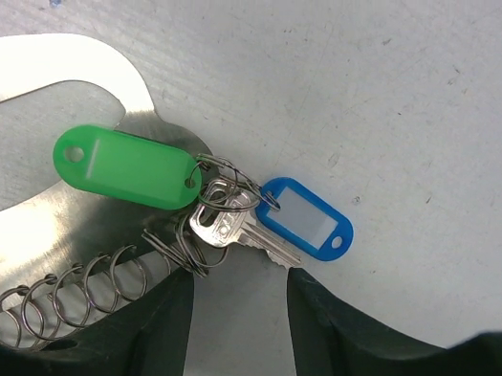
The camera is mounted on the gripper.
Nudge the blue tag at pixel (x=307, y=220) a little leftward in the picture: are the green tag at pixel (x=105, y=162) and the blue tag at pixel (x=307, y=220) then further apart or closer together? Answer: closer together
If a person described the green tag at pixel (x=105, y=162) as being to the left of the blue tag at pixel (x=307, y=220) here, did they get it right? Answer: yes
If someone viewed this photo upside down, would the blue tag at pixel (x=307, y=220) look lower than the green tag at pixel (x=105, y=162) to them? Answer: no
